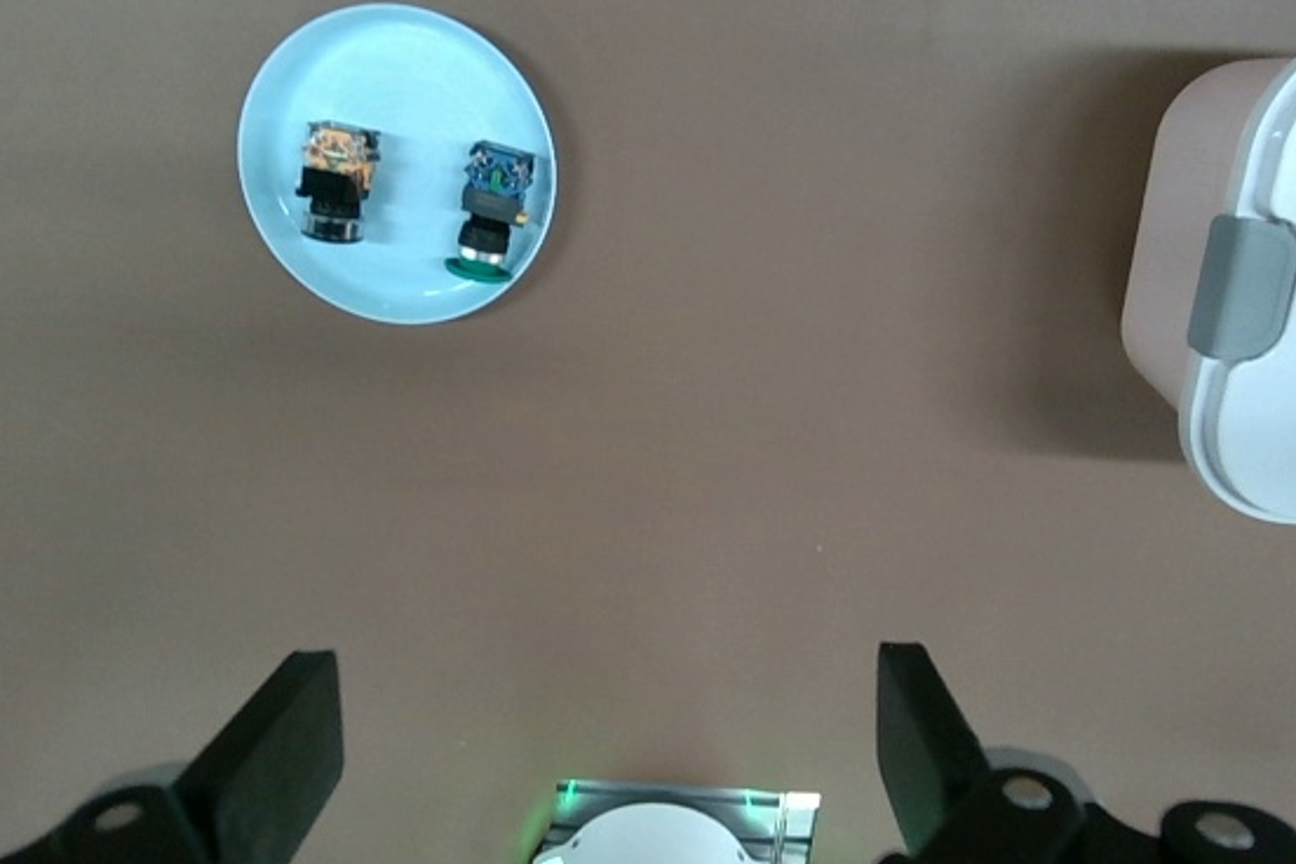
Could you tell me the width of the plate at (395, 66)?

around 7.3 in

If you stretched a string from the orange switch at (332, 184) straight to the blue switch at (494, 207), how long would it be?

around 3.6 in

